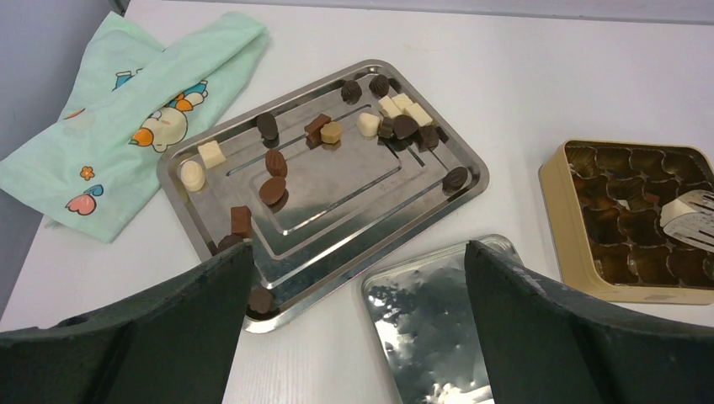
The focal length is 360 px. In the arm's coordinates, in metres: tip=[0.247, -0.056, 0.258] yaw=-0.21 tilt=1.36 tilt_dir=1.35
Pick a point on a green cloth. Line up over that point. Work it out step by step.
Green cloth: at (77, 172)
Going straight down, the gripper lands at: (347, 334)
Error right in the picture ~ -0.303 m
Error up in the picture ~ 0.165 m
Picture right, in the arm's axes = (cos(yaw), sin(yaw)) = (cos(-0.21), sin(-0.21)) = (0.978, -0.208)
Picture up, in the arm's axes = (-sin(yaw), cos(yaw)) = (0.208, 0.978)
Move = error right * picture right + error up * picture up = -0.303 * (0.978, -0.208) + 0.165 * (0.208, 0.978) = (-0.262, 0.224) m
New position = tip + move = (0.247, -0.056) + (-0.262, 0.224) = (-0.015, 0.168) m
Length of the move = sqrt((-0.262)**2 + 0.224**2) = 0.345 m
Lined up already (within 0.02 m)? 0.345 >= 0.02, so no
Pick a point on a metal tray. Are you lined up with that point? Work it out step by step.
Metal tray: at (368, 198)
Going straight down, the gripper lands at: (347, 334)
Error right in the picture ~ 0.024 m
Error up in the picture ~ 0.156 m
Picture right, in the arm's axes = (cos(yaw), sin(yaw)) = (cos(-0.21), sin(-0.21)) = (0.978, -0.208)
Picture up, in the arm's axes = (-sin(yaw), cos(yaw)) = (0.208, 0.978)
Move = error right * picture right + error up * picture up = 0.024 * (0.978, -0.208) + 0.156 * (0.208, 0.978) = (0.056, 0.148) m
New position = tip + move = (0.247, -0.056) + (0.056, 0.148) = (0.303, 0.092) m
Length of the move = sqrt(0.056**2 + 0.148**2) = 0.158 m
Lined up (within 0.02 m)? 0.158 >= 0.02, so no
